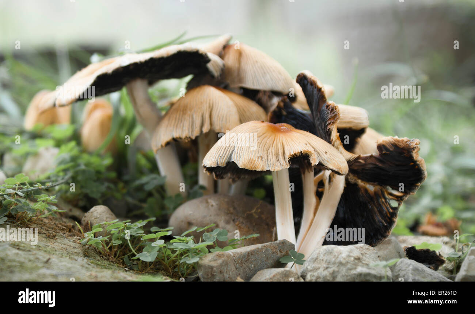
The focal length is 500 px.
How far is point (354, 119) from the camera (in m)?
0.132
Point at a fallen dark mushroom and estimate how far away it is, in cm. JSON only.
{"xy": [367, 173], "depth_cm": 13.4}
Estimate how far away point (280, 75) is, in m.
0.148
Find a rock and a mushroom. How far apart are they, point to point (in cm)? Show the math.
Rock: at (227, 217), depth: about 14.1 cm
Mushroom: at (137, 88), depth: about 15.9 cm
Offset across the image: about 4.9 cm
Depth offset = 15.9 - 14.1 = 1.8 cm
Straight-line distance = sqrt(offset across the image^2 + depth offset^2) = sqrt(4.9^2 + 1.8^2) = 5.2 cm
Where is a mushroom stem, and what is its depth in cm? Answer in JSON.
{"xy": [150, 125], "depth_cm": 16.1}
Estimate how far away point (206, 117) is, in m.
0.139
